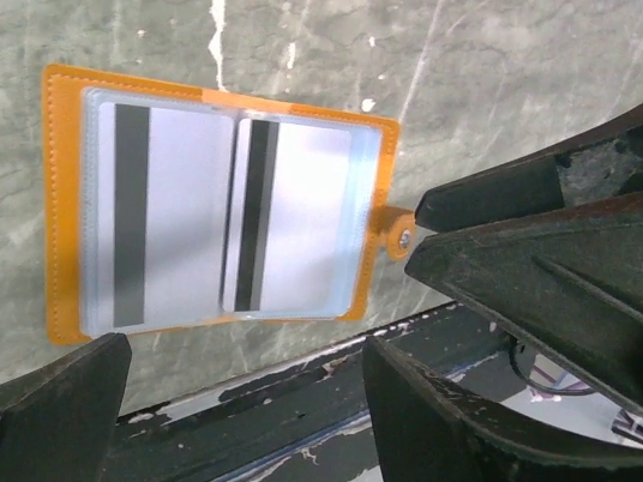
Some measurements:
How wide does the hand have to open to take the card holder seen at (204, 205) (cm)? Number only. 10.0
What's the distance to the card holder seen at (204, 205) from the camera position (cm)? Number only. 19.5
